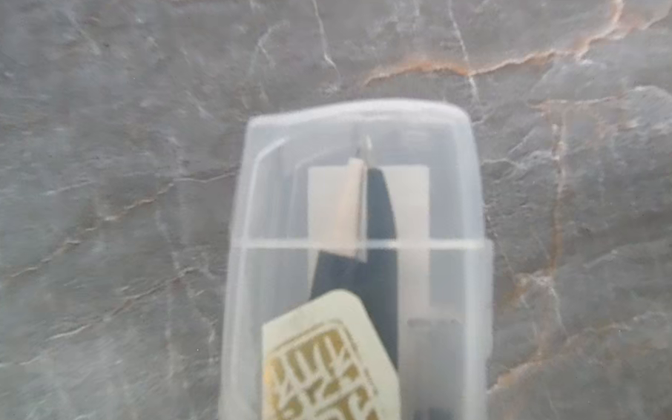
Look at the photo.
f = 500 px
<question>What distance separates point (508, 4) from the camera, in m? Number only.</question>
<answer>0.150</answer>
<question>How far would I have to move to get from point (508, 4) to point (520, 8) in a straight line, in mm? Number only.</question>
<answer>4</answer>
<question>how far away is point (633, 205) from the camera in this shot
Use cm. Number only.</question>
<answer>14.8</answer>
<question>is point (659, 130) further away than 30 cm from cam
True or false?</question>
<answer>false</answer>
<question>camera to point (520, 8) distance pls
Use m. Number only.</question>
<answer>0.150</answer>
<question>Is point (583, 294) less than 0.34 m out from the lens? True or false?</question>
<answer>true</answer>
